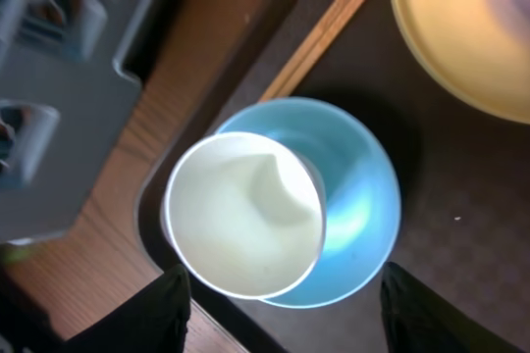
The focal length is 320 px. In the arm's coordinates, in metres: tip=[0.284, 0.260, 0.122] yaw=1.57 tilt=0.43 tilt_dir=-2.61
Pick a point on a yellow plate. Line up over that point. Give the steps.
Yellow plate: at (529, 84)
Going straight down, the gripper lands at: (304, 244)
Gap right in the image ≈ 0.120 m
Gap up in the image ≈ 0.083 m
Image right, in the arm's axes = (cos(yaw), sin(yaw)) = (cos(1.57), sin(1.57)) = (0.001, 1.000)
Image up, in the arm's axes = (-sin(yaw), cos(yaw)) = (-1.000, 0.001)
Move = gap right × image right + gap up × image up = 0.120 × (0.001, 1.000) + 0.083 × (-1.000, 0.001) = (-0.083, 0.120) m
Target = tip + move = (0.284, 0.260) + (-0.083, 0.120) = (0.201, 0.380) m
Distance to move = √((-0.083)² + 0.120²) = 0.146 m
Lined up before the move (within 0.02 m)? 0.146 ≥ 0.02, so no
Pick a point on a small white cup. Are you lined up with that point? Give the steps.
Small white cup: at (243, 207)
Going straight down, the gripper lands at: (304, 244)
Gap right in the image ≈ -0.050 m
Gap up in the image ≈ 0.005 m
Image right, in the arm's axes = (cos(yaw), sin(yaw)) = (cos(1.57), sin(1.57)) = (0.001, 1.000)
Image up, in the arm's axes = (-sin(yaw), cos(yaw)) = (-1.000, 0.001)
Move = gap right × image right + gap up × image up = -0.050 × (0.001, 1.000) + 0.005 × (-1.000, 0.001) = (-0.005, -0.050) m
Target = tip + move = (0.284, 0.260) + (-0.005, -0.050) = (0.279, 0.210) m
Distance to move = √((-0.005)² + (-0.050)²) = 0.050 m
Lined up (within 0.02 m)? 0.050 ≥ 0.02, so no
